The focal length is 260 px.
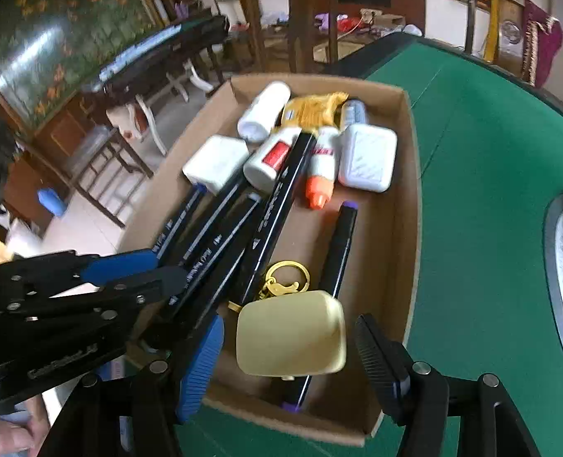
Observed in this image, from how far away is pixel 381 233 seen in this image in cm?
17.6

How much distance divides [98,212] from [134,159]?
592mm

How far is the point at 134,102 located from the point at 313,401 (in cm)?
182.1

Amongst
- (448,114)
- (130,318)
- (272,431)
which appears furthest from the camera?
(448,114)

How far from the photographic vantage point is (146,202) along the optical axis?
19.3cm

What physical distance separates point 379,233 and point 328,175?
0.056m

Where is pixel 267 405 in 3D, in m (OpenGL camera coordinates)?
(-0.009, -0.105, -0.124)

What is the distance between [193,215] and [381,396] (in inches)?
7.55

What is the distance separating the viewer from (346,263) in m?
0.159

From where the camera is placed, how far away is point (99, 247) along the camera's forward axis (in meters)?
1.313

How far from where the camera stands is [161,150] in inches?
61.08

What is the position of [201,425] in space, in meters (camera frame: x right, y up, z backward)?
(-0.060, -0.140, -0.135)

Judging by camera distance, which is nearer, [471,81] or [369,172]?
[369,172]

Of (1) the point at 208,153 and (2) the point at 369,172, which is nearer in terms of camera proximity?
(2) the point at 369,172

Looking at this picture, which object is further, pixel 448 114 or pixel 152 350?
pixel 448 114

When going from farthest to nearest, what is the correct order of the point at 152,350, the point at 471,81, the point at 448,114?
1. the point at 471,81
2. the point at 448,114
3. the point at 152,350

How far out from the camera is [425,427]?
41 millimetres

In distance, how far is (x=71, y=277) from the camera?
0.383 feet

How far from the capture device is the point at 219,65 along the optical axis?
207.1cm

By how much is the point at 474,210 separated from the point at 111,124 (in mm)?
2604

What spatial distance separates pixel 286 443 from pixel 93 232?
1833 millimetres

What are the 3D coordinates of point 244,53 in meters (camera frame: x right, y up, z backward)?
(-0.332, 1.576, -1.863)

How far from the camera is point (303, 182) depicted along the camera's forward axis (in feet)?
0.651
